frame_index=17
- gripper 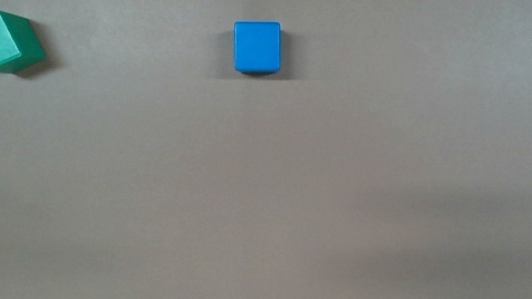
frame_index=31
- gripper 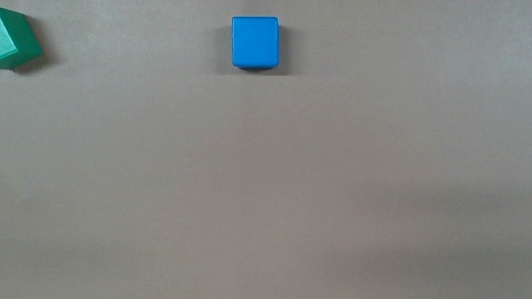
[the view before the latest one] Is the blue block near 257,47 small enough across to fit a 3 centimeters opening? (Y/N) N
